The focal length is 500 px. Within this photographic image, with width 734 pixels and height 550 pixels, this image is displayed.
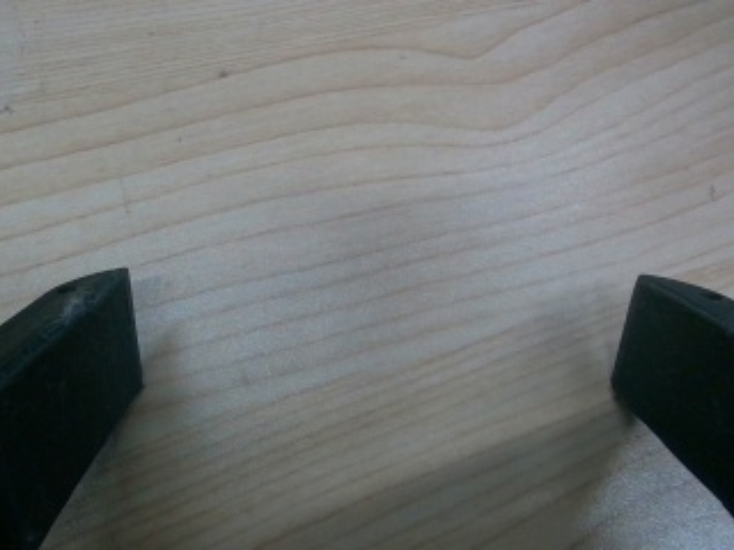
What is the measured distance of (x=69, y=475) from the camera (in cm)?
6.5

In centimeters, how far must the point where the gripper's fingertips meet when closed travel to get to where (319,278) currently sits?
1.5

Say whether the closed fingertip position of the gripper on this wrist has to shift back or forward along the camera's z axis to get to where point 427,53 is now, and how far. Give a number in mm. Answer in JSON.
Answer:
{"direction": "forward", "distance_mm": 22}

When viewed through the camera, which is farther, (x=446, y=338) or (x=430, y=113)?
(x=430, y=113)

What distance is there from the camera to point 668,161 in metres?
0.13

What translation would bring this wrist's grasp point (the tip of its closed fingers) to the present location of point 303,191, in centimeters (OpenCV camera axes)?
(-1.6, -2.7, 0.1)

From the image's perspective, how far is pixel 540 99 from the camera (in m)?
0.13

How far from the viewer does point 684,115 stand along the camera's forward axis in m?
0.13

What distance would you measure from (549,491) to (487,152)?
76 mm

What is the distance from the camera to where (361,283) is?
106 mm

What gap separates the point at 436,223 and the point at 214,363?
57mm

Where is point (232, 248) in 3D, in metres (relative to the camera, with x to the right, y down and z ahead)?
(-0.030, -0.006, 0.107)

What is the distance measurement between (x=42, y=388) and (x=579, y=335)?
9.6 centimetres

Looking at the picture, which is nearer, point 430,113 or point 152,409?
point 152,409

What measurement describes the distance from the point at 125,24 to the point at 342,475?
0.431 ft

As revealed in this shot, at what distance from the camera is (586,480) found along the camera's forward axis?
0.09 metres

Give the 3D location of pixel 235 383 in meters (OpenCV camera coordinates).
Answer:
(-0.026, 0.021, 0.095)

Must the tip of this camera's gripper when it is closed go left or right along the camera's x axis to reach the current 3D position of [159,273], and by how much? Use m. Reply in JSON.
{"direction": "left", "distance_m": 0.046}

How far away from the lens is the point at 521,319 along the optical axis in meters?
0.11

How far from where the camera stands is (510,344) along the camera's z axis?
10.3 cm

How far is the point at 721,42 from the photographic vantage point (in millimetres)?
145

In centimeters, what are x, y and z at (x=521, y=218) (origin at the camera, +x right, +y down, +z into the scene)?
(3.5, -1.3, 11.6)

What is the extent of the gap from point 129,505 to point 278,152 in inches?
3.19

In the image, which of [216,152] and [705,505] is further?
[216,152]

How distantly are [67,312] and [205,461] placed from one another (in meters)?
0.04
